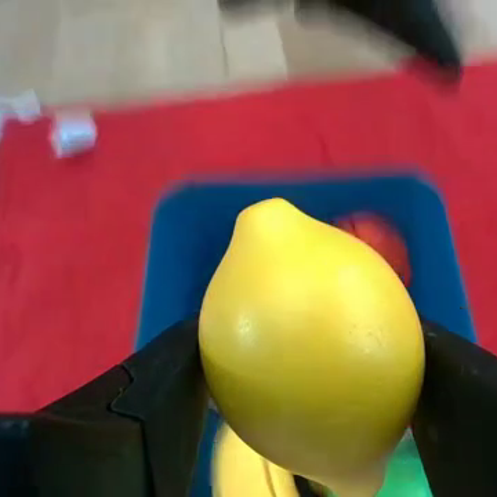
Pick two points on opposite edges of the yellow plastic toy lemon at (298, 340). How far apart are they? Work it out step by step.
True size ≈ 4.4 cm
Opposite edges: (204, 295), (416, 398)
Size in the image = sqrt((416 - 204)^2 + (398 - 295)^2) = 236 px
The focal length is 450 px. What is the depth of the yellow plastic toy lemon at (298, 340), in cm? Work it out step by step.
Depth = focal length * true size / size in the image = 450 * 4.4 / 236 = 8.4 cm
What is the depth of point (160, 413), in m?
0.064
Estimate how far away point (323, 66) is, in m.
0.343
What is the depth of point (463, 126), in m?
0.299
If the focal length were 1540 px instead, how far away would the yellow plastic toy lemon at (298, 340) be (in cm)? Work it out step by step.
Depth = focal length * true size / size in the image = 1540 * 4.4 / 236 = 28.7 cm
